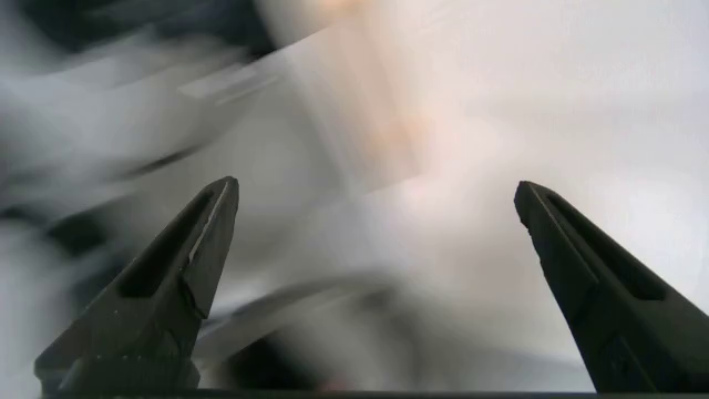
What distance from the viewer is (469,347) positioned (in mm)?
680

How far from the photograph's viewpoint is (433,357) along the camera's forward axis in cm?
70.5

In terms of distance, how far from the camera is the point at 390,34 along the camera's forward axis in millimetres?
506

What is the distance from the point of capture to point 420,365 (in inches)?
27.87

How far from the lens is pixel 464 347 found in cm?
68.3

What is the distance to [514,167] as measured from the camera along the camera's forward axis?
49.7 centimetres

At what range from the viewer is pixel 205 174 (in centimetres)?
71.7

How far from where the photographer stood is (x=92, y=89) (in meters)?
0.572
